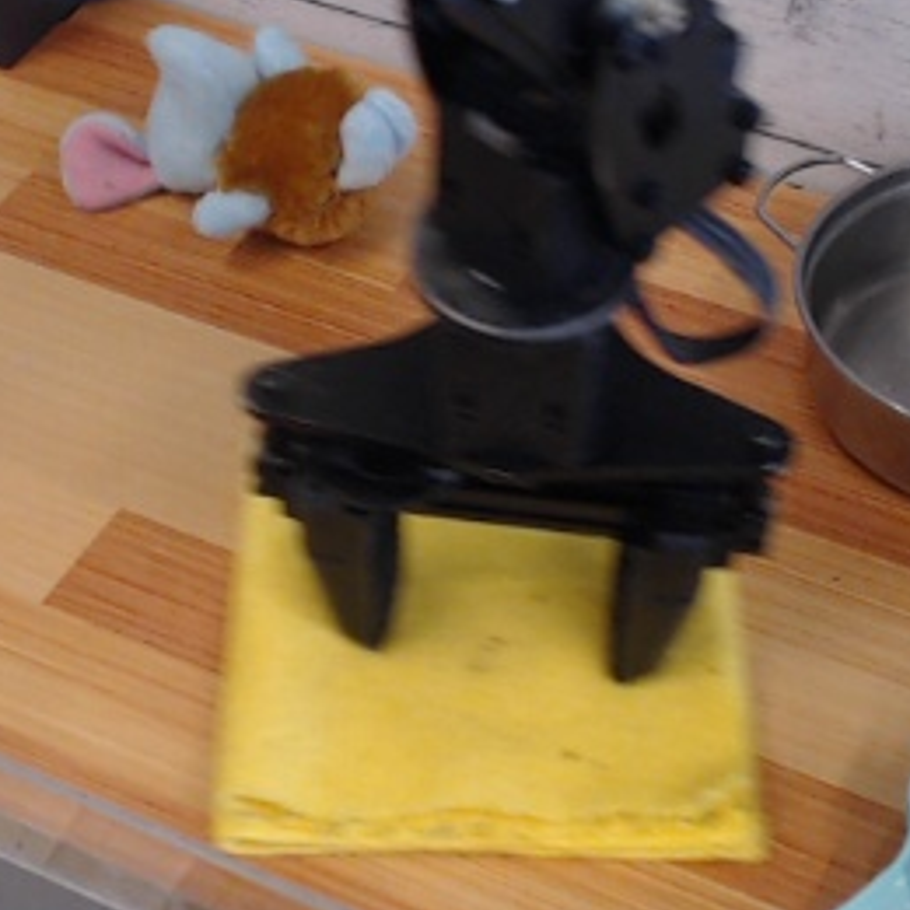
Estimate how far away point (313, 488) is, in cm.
40.4
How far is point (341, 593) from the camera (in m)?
0.425
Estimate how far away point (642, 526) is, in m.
0.405
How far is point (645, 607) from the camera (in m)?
0.415
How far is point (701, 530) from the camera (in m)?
0.400
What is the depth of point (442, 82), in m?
0.338
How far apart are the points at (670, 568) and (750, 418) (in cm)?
3.3
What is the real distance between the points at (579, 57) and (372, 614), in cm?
16.2
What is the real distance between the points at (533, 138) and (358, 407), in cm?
8.5
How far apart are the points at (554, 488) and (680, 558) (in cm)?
2.8
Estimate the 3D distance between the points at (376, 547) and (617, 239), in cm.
9.4
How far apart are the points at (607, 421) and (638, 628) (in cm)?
4.8
